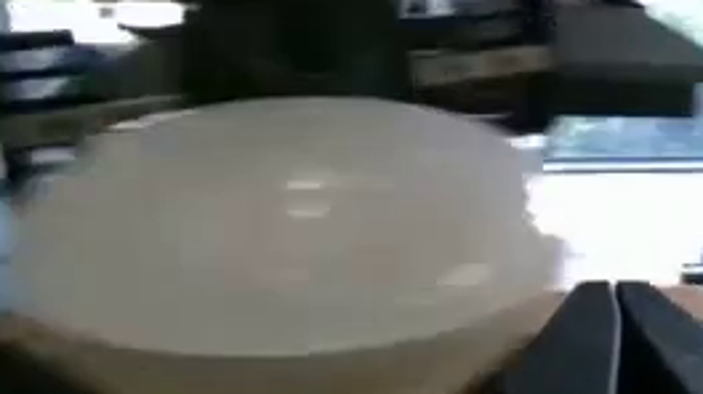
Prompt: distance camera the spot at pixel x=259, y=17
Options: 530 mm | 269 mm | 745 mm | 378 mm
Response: 269 mm

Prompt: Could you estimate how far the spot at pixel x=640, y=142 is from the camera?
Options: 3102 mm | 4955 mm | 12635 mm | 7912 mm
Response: 3102 mm

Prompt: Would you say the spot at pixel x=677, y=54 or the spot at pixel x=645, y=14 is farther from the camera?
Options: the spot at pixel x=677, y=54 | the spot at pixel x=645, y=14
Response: the spot at pixel x=645, y=14

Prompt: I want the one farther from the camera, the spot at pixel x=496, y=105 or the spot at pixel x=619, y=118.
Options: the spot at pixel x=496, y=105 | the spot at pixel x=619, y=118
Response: the spot at pixel x=619, y=118

